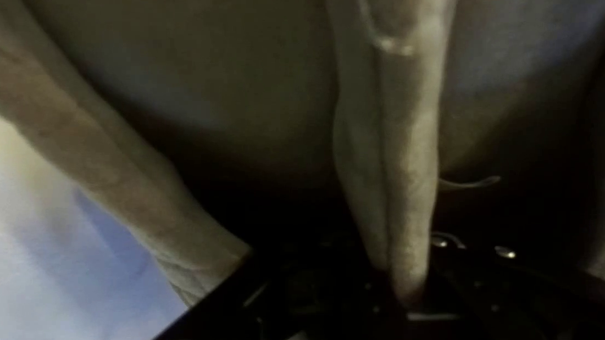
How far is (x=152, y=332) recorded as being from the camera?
80.1 cm

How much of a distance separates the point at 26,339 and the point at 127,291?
225 mm

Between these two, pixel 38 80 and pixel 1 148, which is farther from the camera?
pixel 1 148

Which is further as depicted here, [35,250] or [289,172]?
[35,250]

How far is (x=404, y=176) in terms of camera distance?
9.4 cm

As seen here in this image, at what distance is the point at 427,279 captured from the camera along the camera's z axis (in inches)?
4.09

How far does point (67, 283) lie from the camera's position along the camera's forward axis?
67.0 centimetres

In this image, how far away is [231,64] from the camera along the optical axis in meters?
0.099

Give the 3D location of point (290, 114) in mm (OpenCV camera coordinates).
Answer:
(-3, -15, 109)

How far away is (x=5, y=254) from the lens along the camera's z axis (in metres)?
0.593

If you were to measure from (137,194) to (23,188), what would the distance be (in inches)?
27.50

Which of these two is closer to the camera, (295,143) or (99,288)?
(295,143)

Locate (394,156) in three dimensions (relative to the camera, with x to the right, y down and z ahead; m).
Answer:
(0.021, -0.003, 0.093)

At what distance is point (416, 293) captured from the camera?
0.328 ft

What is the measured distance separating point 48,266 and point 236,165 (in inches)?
26.52

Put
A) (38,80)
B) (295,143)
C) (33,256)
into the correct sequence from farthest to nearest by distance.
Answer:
(33,256) → (295,143) → (38,80)

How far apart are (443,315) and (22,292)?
0.680 metres

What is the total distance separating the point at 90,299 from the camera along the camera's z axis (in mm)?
699

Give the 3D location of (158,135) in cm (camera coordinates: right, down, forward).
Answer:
(-4.0, -1.0, 11.4)

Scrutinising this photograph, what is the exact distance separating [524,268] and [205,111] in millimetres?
98

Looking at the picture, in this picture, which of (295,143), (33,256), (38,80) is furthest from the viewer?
(33,256)

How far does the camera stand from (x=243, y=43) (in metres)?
0.095

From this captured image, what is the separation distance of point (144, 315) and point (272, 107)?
2.685 ft
